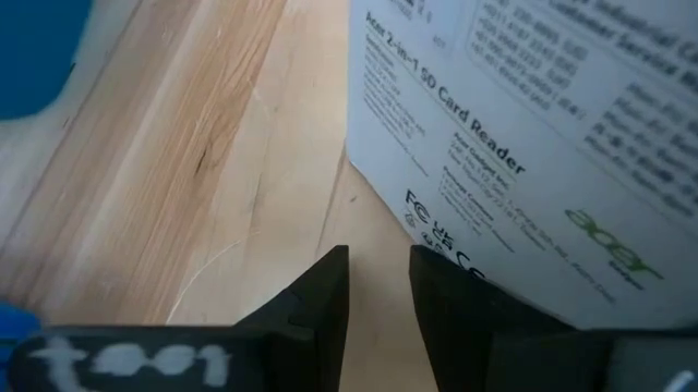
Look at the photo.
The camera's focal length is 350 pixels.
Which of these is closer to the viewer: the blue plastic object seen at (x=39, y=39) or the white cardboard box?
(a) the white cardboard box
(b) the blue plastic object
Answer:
(a)
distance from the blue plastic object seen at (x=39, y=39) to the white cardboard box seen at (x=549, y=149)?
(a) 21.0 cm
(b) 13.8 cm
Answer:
(a)
